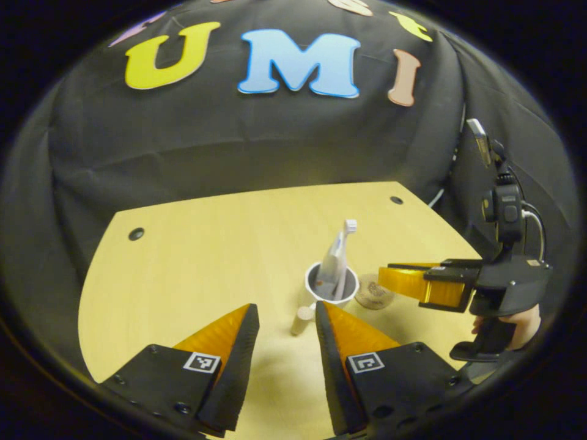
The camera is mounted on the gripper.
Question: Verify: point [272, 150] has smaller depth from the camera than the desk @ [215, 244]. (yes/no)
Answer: No

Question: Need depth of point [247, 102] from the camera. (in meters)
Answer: 0.577 m

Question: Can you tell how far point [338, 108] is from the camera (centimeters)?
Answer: 64.8 cm

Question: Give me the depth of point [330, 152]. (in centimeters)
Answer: 76.7 cm

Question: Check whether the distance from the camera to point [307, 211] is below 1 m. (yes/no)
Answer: Yes

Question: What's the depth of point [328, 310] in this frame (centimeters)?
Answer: 12.7 cm

